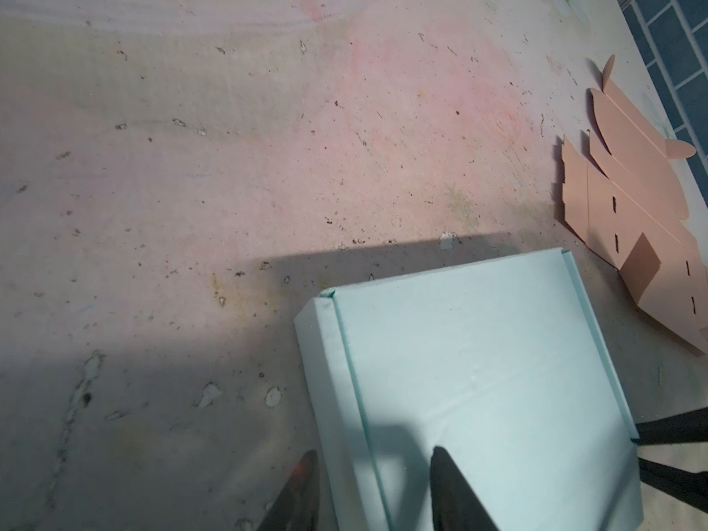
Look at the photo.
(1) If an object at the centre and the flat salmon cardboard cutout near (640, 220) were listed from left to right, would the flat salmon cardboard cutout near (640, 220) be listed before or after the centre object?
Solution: After
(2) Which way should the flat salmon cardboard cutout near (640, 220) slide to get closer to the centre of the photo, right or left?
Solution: Left
